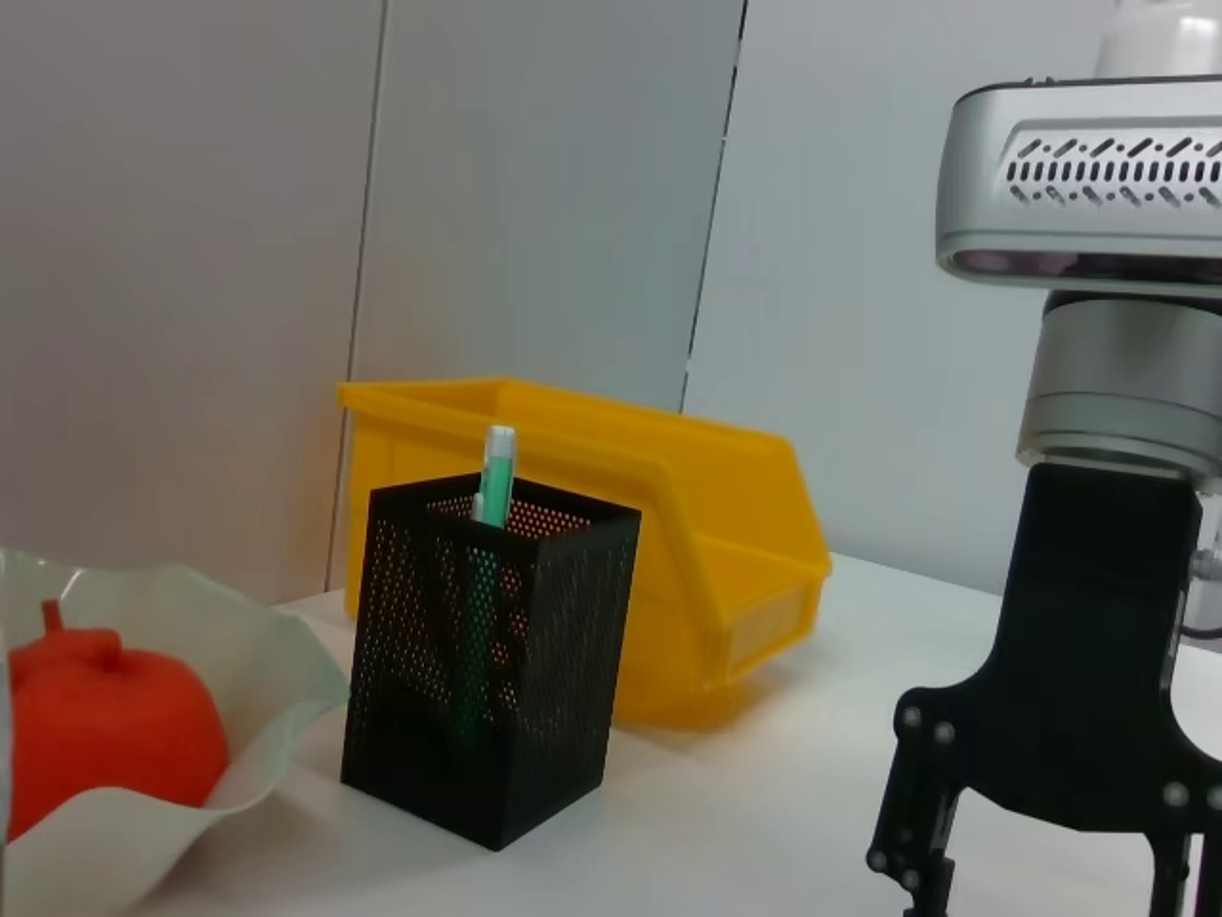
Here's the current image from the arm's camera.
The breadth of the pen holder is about 3.9 inches.
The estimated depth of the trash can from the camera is 19.2 inches.
